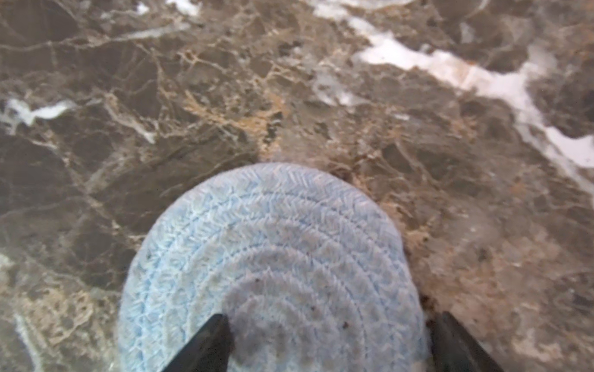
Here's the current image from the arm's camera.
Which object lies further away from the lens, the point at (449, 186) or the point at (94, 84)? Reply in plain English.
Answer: That would be the point at (94, 84).
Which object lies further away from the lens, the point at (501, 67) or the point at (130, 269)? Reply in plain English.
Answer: That would be the point at (130, 269).
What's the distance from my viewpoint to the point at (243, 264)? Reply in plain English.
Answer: Its depth is about 99 mm.
